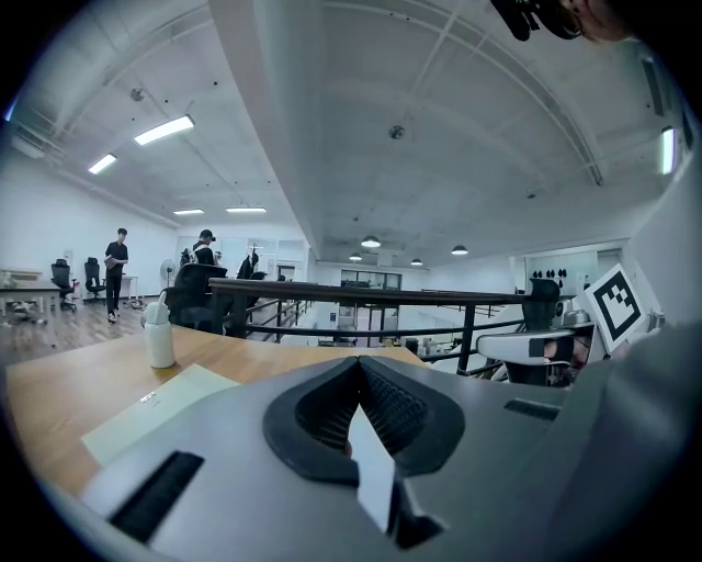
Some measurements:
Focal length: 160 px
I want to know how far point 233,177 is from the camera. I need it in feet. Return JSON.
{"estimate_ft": 9.9}
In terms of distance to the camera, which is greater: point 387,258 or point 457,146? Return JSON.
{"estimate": "point 387,258"}
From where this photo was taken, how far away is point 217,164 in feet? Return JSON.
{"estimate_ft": 8.1}
